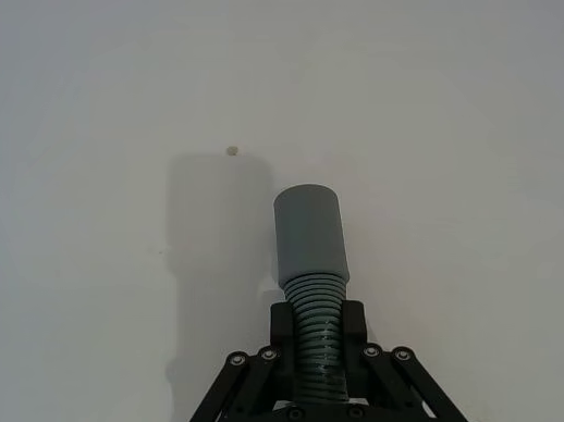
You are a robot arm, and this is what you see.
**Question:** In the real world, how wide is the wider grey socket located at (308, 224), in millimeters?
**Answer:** My estimate is 28 millimeters.

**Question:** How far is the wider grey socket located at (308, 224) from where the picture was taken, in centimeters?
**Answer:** About 17.0 centimeters from the camera.

